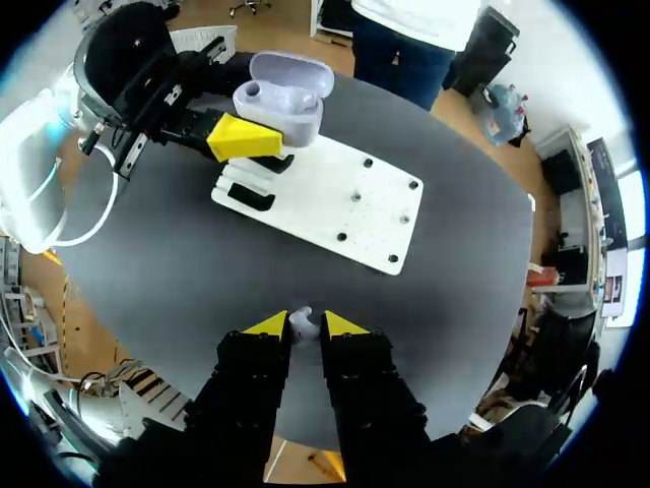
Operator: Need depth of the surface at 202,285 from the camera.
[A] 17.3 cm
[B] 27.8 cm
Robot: [B]
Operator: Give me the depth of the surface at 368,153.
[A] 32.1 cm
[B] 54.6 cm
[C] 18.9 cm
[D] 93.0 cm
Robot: [A]
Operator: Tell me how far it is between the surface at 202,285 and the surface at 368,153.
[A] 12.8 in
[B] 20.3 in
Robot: [A]
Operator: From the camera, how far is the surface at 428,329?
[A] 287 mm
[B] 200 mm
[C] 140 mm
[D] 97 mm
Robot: [A]
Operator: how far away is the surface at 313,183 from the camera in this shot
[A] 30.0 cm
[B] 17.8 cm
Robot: [A]
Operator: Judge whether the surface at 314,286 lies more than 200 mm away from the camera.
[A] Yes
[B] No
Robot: [A]
